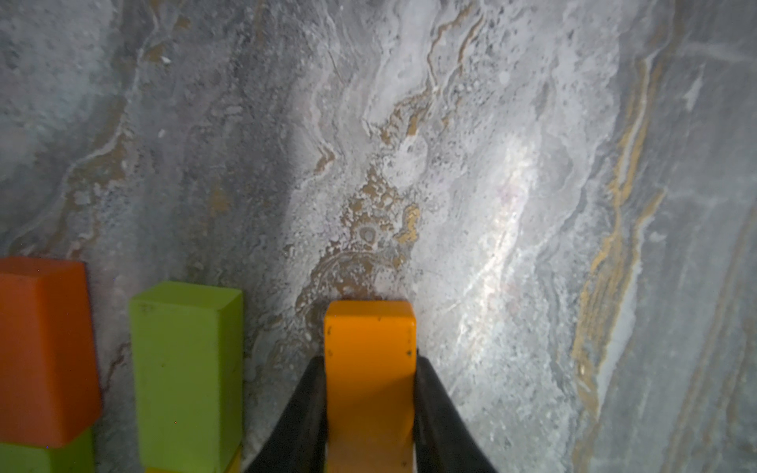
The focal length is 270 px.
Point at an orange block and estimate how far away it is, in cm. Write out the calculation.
Pixel: (369, 330)
Endpoints: (327, 387), (413, 387)
Size in the image = 413 - 327 = 86 px
Real size ~ 2.6 cm
Distance from the camera = focal length * real size / size in the image = 270 * 2.6 / 86 = 8.2 cm
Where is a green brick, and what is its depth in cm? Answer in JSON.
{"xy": [185, 317], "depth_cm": 8.1}
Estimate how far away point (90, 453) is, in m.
0.108
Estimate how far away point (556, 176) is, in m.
0.084
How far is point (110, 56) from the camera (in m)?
0.082
